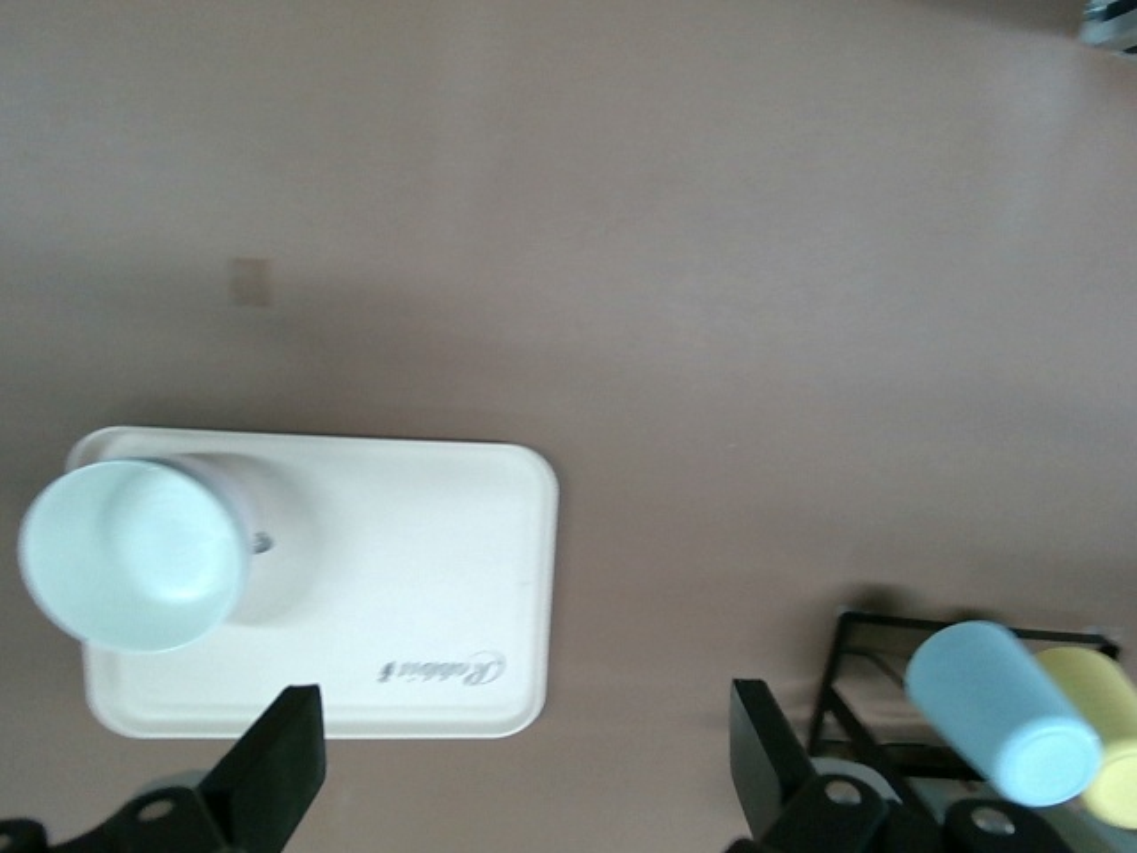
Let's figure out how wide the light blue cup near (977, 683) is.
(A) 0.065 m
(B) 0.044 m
A
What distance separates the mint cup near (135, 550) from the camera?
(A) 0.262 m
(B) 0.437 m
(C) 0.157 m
B
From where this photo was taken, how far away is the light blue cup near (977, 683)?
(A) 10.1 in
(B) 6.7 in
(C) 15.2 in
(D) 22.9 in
C
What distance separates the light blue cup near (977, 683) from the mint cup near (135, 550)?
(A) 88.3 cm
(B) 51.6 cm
B
